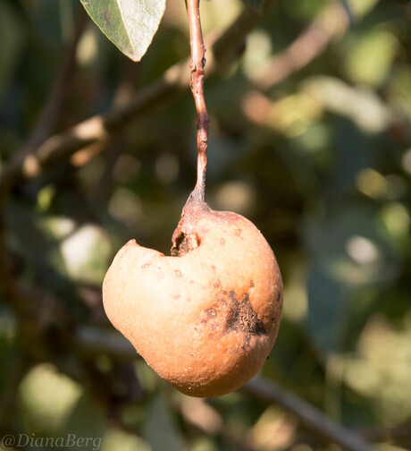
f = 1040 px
* **the pear depth value:** 32.0 cm
* **pixel 221,379 observed depth:** 33.2 cm
* **depth at pixel 178,303:** 32.0 cm
* **lens-to-pixel 135,317 distance:** 33.0 cm
* **viewer distance to pixel 140,23:** 33.8 cm
* **Euclidean distance pixel 221,379 to the pear at 199,302:** 3.0 cm
* **Euclidean distance pixel 178,303 to pixel 140,23:** 9.3 cm
